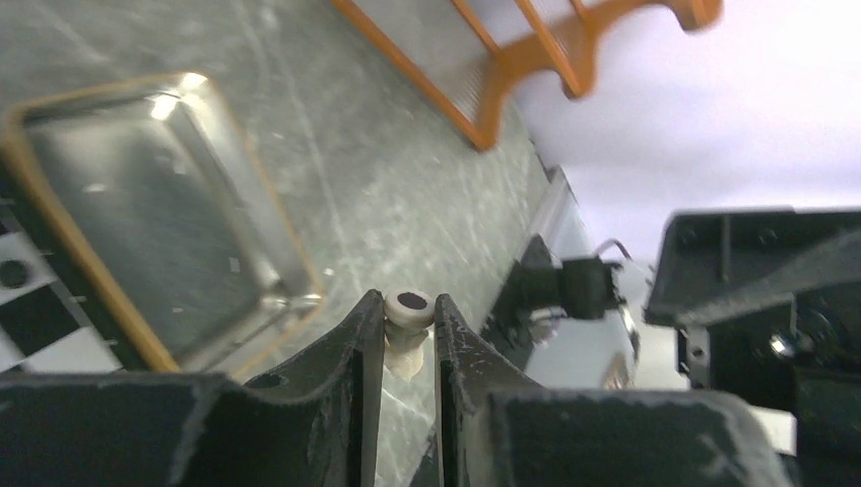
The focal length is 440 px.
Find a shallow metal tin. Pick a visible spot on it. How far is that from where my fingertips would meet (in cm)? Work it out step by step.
Where the fingertips would meet: at (411, 297), depth ≈ 14.9 cm
Shallow metal tin: at (138, 171), depth ≈ 29.8 cm
Forward = object depth - fingertip depth = 29.8 - 14.9 = 14.9 cm
Right of the fingertips ≈ -19.4 cm
Down from the fingertips ≈ -6.9 cm
Straight-line distance = √(forward² + right² + down²) = √(14.9² + (-19.4)² + (-6.9)²) = 25.4 cm
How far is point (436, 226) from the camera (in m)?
0.544
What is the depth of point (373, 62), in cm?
48.8
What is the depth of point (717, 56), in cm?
62.1
